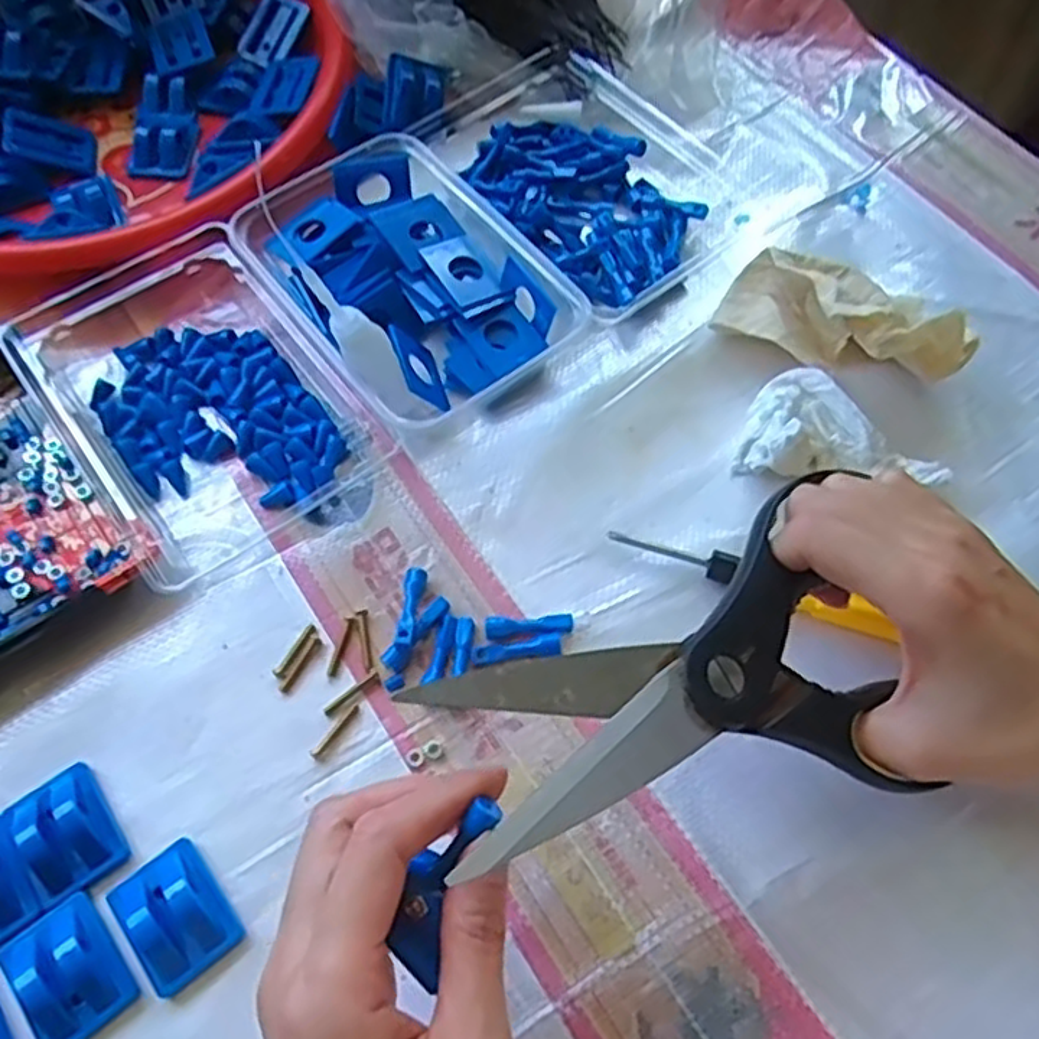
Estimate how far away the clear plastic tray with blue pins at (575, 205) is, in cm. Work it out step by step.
Endpoints: (497, 76), (681, 281)
True span ≈ 15.2 cm
Span in the image = √((681 - 497)² + (281 - 76)²) = 275 px
Focal length ≈ 850 px
Distance = focal length × true span / span in the image = 850 × 15.2 / 275 = 47.0 cm
